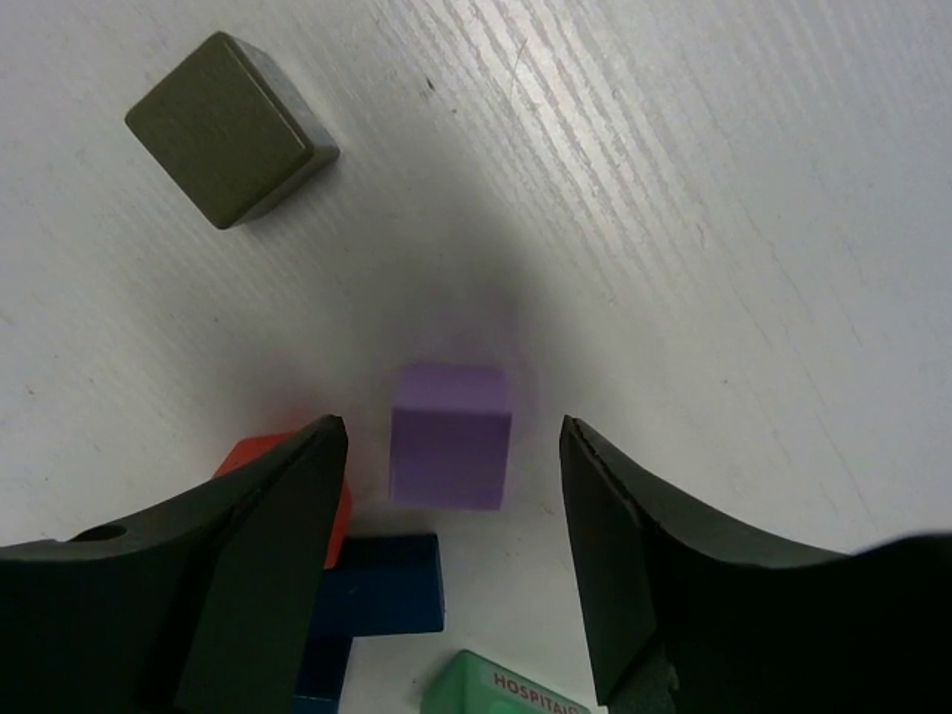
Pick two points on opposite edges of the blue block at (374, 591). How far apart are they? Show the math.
Physical size ≈ 3.1 cm
Opposite edges: (372, 537), (377, 634)
Size in the image = sqrt((377 - 372)^2 + (634 - 537)^2) = 97 px
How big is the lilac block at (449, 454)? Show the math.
Physical size ≈ 3.9 cm
Opposite edges: (447, 508), (454, 367)
Size in the image = sqrt((454 - 447)^2 + (508 - 367)^2) = 141 px
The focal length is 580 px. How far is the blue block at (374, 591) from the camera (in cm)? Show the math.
Distance = focal length * physical size / size in the image = 580 * 3.1 / 97 = 18.5 cm
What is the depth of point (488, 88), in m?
0.145
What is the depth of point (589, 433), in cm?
13.2
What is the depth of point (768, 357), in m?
0.172
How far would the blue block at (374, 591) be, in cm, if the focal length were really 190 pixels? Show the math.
Distance = focal length * physical size / size in the image = 190 * 3.1 / 97 = 6.1 cm
